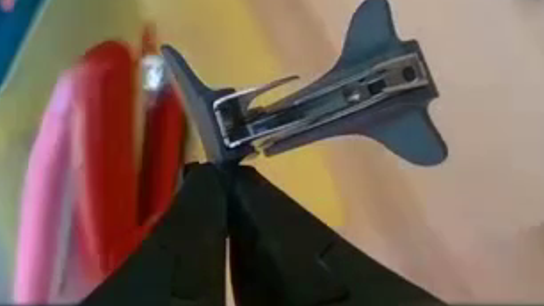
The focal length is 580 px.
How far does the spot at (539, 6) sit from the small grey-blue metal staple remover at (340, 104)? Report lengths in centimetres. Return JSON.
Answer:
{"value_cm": 11.2}
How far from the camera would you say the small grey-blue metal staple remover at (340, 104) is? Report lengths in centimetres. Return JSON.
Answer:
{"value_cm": 12.1}
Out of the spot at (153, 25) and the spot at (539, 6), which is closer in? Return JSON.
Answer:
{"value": "spot at (539, 6)"}
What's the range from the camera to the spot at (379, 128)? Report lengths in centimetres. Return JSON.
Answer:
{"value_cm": 12.6}
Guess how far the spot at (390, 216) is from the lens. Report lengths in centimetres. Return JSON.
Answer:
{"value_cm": 25.0}
